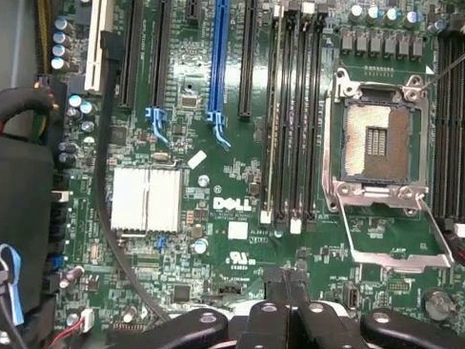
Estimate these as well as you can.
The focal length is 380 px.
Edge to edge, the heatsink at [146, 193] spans 4.5cm.
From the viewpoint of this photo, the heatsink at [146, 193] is 25.4cm away.
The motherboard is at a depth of 26.5cm.
